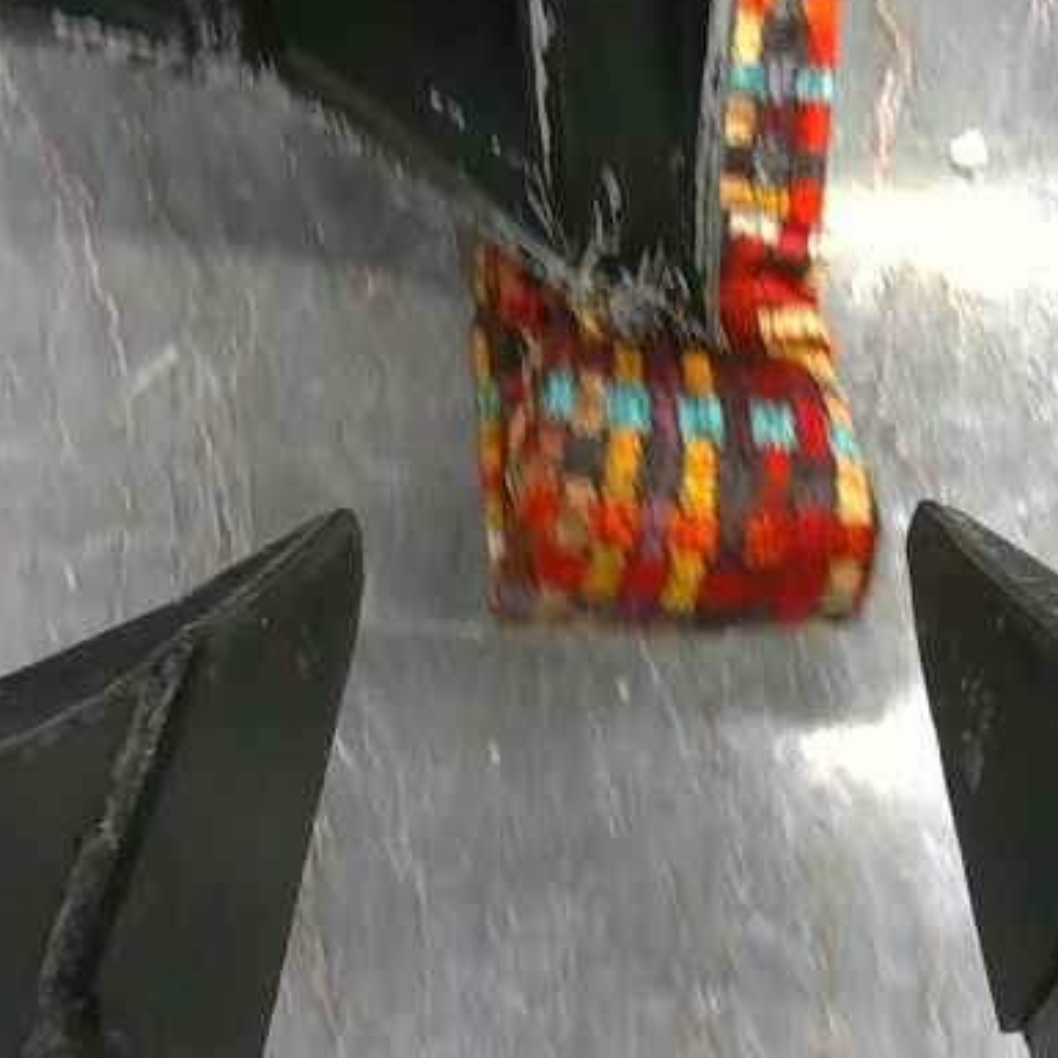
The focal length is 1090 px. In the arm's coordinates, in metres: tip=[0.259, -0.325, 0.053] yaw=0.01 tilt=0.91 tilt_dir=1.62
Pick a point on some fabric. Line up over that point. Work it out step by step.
Fabric: at (671, 482)
Spot straight below the gripper: (638, 533)
Error right in the image: about 0.005 m
Error up in the image: about 0.007 m
Image right, in the arm's axes = (cos(yaw), sin(yaw)) = (cos(0.01), sin(0.01)) = (1.000, 0.010)
Image up, in the arm's axes = (-sin(yaw), cos(yaw)) = (-0.010, 1.000)
Move = error right * image right + error up * image up = 0.005 * (1.000, 0.010) + 0.007 * (-0.010, 1.000) = (0.005, 0.007) m
New position = tip + move = (0.259, -0.325) + (0.005, 0.007) = (0.264, -0.318) m
Distance to move = sqrt(0.005^2 + 0.007^2) = 0.009 m
Lined up already (within 0.02 m)? 0.009 < 0.02, so yes
